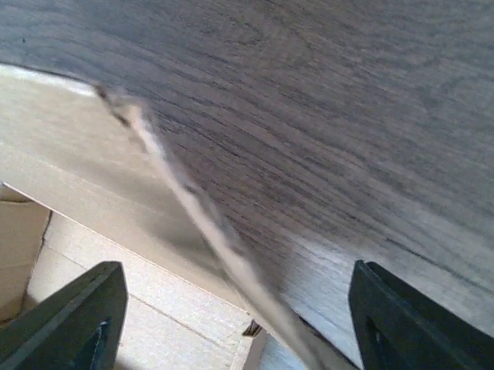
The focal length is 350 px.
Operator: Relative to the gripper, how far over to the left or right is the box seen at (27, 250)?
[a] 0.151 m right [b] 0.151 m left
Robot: [b]
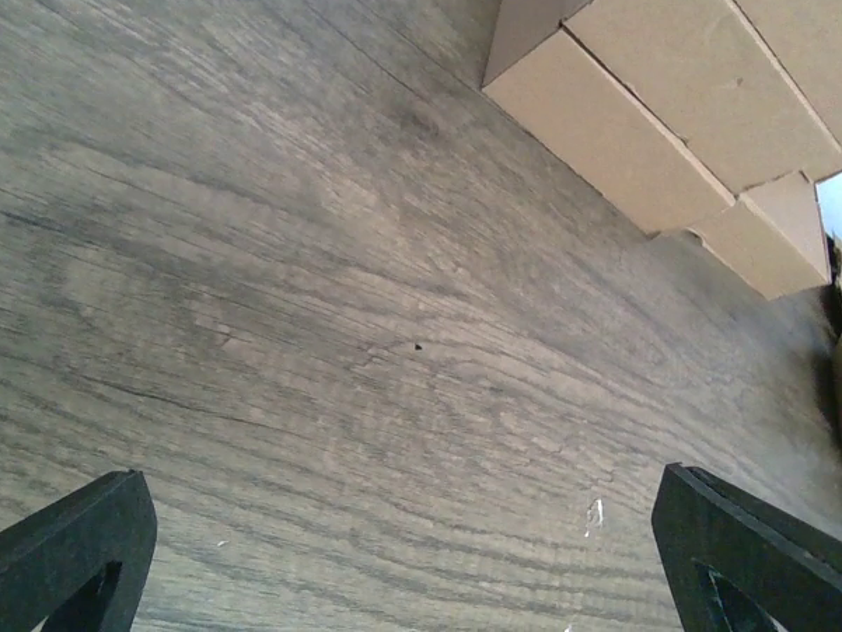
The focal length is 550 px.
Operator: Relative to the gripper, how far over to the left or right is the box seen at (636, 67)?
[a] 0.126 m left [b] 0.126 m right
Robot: [b]
